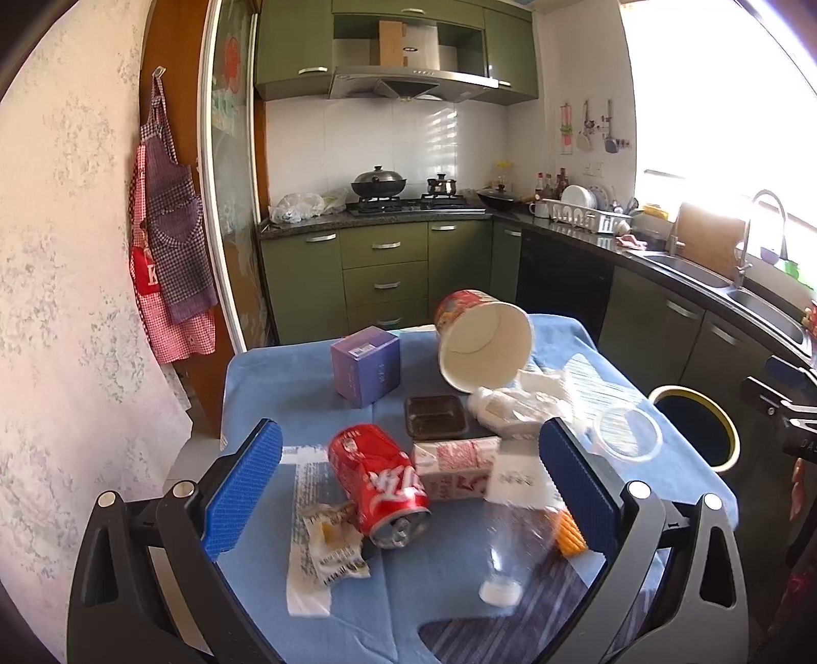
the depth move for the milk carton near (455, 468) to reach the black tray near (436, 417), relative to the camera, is farther
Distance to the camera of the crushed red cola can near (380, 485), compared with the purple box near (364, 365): closer.
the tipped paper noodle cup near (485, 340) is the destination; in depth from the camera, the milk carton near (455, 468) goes farther
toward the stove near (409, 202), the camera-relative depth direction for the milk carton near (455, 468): farther
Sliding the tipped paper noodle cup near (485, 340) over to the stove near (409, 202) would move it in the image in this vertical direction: up.
